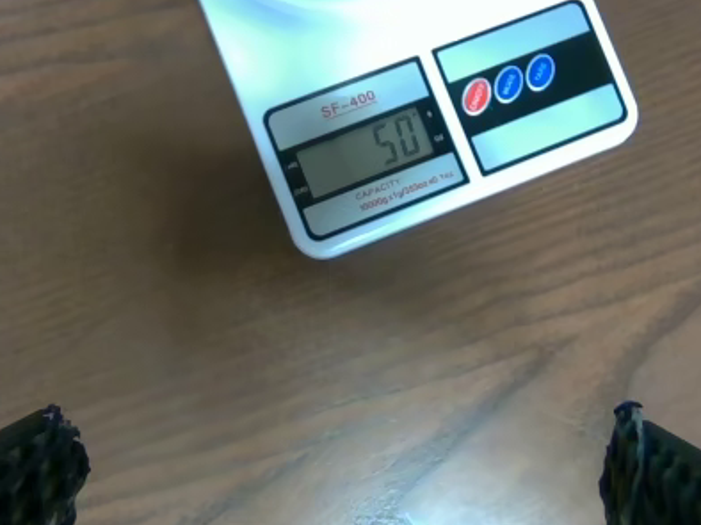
TCP delta to the scale located at (522, 132): 7.2 cm to the right; 1.1 cm up; 16.1 cm forward
